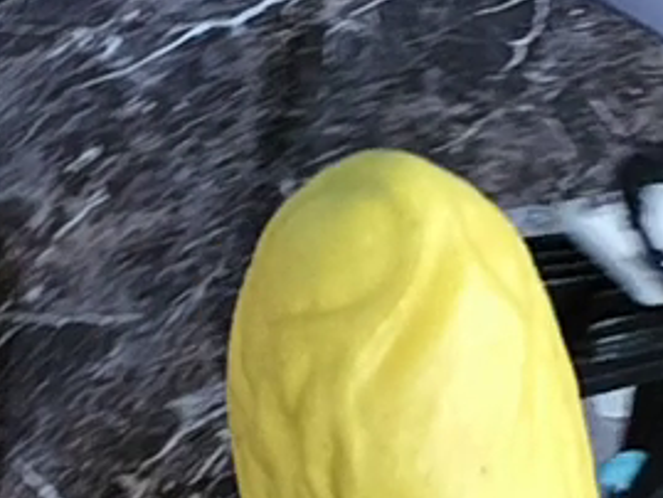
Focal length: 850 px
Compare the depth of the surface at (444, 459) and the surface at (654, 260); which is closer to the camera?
the surface at (444, 459)
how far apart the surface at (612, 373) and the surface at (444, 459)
~10.6cm
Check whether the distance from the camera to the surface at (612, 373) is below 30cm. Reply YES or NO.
YES
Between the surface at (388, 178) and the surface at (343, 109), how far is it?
~49.8cm
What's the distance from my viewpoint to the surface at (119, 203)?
~50.1cm
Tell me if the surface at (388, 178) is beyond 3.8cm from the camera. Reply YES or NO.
YES
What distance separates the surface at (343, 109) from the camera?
~58.1cm
